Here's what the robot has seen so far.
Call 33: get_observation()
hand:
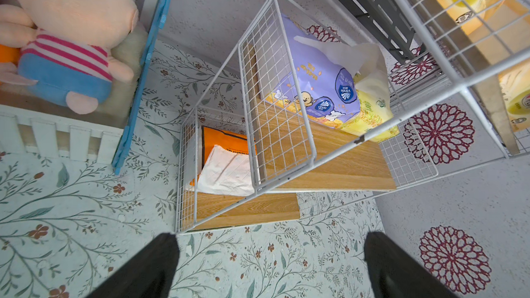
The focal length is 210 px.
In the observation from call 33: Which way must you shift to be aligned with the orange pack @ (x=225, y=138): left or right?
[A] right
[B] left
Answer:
B
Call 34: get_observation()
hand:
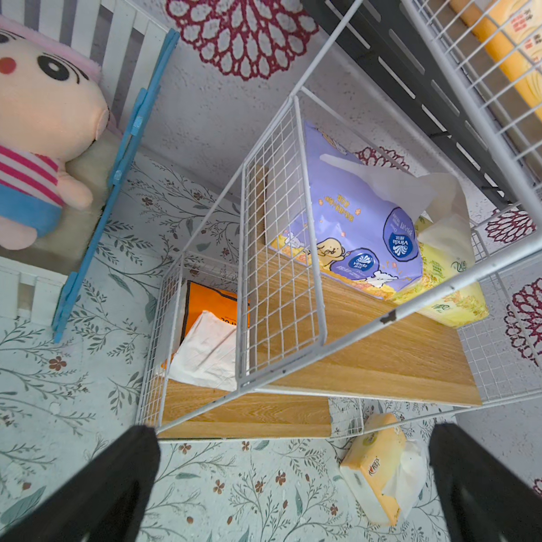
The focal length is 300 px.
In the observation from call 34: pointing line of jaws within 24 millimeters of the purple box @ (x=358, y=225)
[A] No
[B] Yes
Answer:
A
